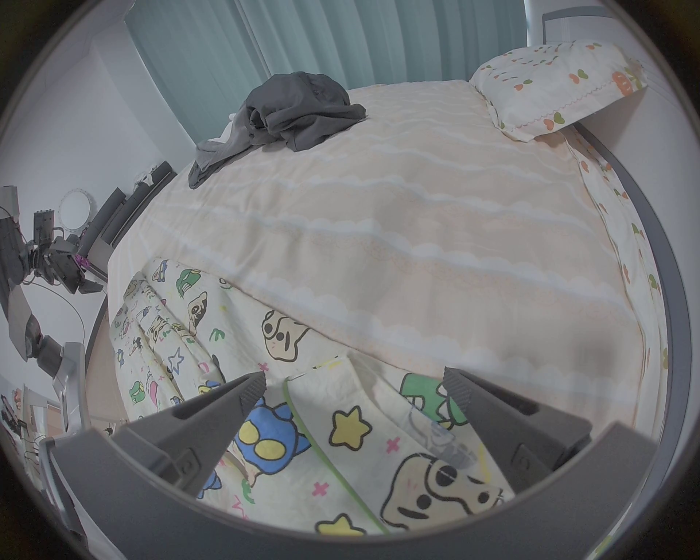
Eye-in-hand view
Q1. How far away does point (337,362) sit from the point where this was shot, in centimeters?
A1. approximately 10.3 cm

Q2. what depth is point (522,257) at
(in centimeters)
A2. approximately 12.3 cm

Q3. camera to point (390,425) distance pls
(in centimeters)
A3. approximately 8.1 cm

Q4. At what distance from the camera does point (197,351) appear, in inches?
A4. approximately 5.1 in

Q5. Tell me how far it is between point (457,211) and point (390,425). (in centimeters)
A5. approximately 18.1 cm

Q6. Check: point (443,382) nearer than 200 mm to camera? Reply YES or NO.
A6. YES

